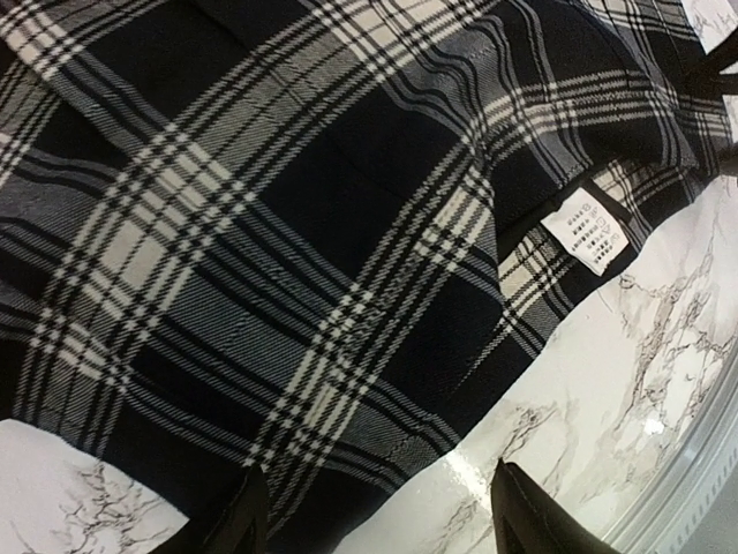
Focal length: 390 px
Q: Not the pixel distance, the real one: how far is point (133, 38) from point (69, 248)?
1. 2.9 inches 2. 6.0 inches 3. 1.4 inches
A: 1
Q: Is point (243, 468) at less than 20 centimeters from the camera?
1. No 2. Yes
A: 2
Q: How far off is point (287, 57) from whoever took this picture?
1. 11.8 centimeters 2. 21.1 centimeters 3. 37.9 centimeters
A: 1
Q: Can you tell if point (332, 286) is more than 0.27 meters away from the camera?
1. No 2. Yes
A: 1
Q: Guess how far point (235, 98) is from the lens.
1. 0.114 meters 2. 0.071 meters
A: 1
